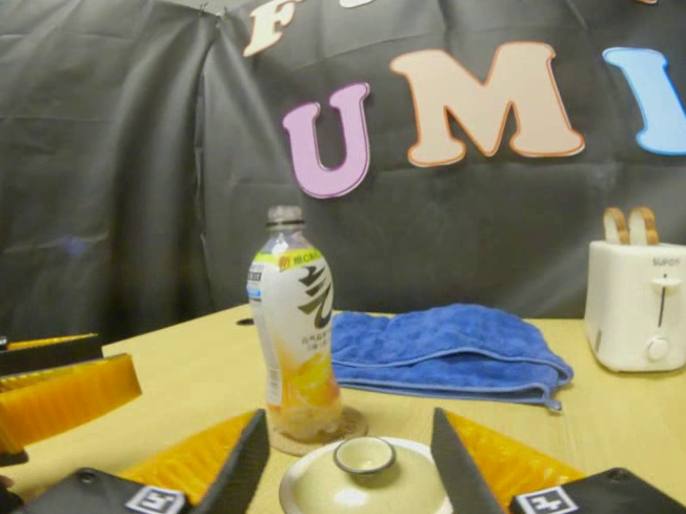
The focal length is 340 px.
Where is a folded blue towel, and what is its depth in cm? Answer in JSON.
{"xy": [445, 353], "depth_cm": 34.9}
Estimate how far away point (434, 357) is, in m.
0.360
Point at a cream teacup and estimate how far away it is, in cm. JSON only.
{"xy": [367, 510], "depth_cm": 11.7}
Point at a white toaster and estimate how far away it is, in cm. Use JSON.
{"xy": [643, 305], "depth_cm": 26.3}
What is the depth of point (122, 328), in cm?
76.2
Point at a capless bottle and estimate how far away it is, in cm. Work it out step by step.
Position in the image: (298, 328)
Edges: (257, 332), (331, 320)
Size in the image = sqrt((331 - 257)^2 + (332 - 320)^2) = 75 px
True size: about 5.5 cm
Distance = focal length * true size / size in the image = 340 * 5.5 / 75 = 24.9 cm
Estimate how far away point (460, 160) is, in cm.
60.1
